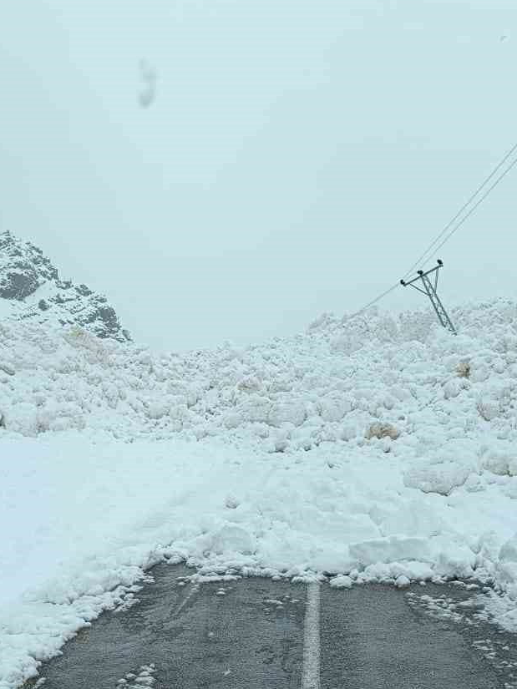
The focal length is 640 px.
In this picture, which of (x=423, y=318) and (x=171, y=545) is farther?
(x=423, y=318)

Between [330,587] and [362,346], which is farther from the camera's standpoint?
[362,346]

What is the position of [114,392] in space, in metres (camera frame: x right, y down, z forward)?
(-5.85, 2.17, 27.49)

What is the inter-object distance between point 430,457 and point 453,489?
5.65 feet

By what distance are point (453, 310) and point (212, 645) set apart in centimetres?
2965

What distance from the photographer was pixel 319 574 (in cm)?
890

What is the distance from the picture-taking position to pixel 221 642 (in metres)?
6.38

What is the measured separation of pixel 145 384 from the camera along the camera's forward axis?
30.8 metres

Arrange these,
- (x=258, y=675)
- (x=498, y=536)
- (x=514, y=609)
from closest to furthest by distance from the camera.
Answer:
(x=258, y=675)
(x=514, y=609)
(x=498, y=536)

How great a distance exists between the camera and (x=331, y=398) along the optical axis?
24835 millimetres

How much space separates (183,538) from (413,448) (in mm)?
9661

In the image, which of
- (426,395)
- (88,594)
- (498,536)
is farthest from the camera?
(426,395)

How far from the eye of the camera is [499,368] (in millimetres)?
21821

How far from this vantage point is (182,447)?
22611 millimetres

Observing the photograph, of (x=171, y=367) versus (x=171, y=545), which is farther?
(x=171, y=367)

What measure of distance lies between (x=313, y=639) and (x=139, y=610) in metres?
2.31

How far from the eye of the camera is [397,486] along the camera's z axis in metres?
14.1

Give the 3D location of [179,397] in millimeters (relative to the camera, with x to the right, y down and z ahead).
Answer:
(-3430, 2516, 29493)

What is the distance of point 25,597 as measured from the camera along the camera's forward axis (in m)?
7.93

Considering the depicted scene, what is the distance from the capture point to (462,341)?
25.8 metres

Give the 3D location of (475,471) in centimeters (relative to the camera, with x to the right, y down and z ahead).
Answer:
(514, 300, 1430)

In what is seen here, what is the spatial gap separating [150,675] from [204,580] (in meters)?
3.19

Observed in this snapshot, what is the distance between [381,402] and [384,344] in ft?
33.6
